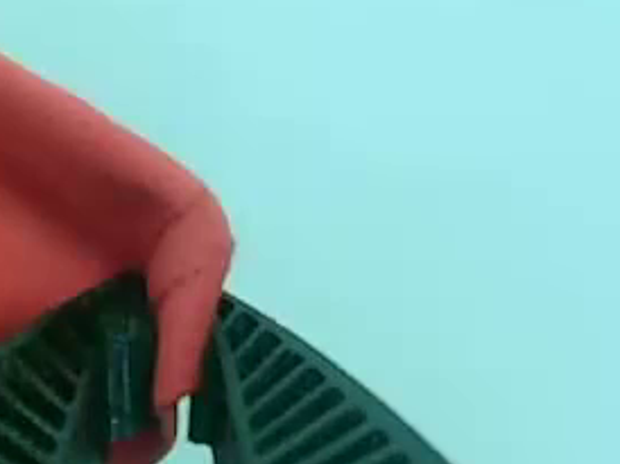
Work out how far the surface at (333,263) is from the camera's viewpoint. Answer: Around 53 cm.
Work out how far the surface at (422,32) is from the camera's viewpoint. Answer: Around 48 cm.
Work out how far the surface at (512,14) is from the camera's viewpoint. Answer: Around 47 cm.
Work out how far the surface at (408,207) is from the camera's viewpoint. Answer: Around 51 cm.
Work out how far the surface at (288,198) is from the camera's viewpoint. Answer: Around 51 cm.
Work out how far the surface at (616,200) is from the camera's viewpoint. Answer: Around 51 cm.
